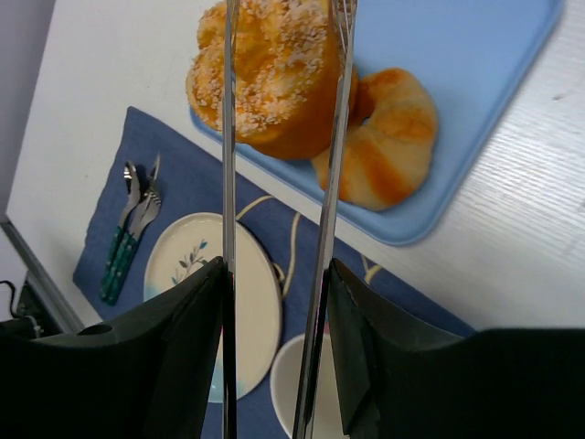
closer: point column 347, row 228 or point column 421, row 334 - Point column 421, row 334
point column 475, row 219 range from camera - 0.265m
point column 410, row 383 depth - 0.053m
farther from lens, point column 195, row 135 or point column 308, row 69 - Point column 195, row 135
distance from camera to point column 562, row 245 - 0.237m
